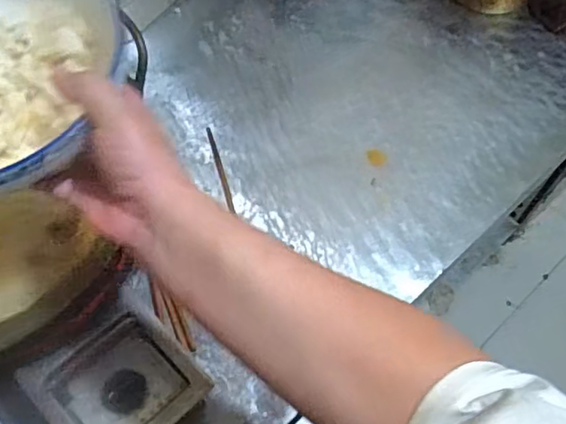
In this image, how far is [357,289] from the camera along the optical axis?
0.372 meters

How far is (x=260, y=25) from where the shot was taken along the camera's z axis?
0.961 metres

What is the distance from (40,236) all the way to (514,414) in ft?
1.607

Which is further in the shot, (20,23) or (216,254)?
(20,23)

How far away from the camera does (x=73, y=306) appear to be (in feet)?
2.012

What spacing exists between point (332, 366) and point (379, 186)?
0.483m

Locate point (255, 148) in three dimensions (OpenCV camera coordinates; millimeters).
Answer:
(-39, -93, 849)

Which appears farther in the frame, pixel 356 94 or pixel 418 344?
pixel 356 94

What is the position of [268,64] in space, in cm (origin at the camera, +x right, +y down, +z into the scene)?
(-2.1, -23.4, 92.2)

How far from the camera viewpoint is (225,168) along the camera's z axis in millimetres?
831

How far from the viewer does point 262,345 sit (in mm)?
366

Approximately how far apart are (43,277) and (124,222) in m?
0.250

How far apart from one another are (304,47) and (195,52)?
171 mm

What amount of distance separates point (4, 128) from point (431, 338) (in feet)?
1.081

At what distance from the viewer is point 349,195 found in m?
0.799

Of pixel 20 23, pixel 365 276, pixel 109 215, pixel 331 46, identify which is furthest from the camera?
pixel 331 46

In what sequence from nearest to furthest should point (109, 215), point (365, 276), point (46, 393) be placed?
point (109, 215) < point (46, 393) < point (365, 276)

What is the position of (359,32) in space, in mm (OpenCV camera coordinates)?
(128, -298, 954)

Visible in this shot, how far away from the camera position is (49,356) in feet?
1.967

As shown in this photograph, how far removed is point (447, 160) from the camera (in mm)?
830

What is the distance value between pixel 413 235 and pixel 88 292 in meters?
0.408

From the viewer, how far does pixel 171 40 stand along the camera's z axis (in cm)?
92.5

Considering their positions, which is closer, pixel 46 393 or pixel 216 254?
pixel 216 254
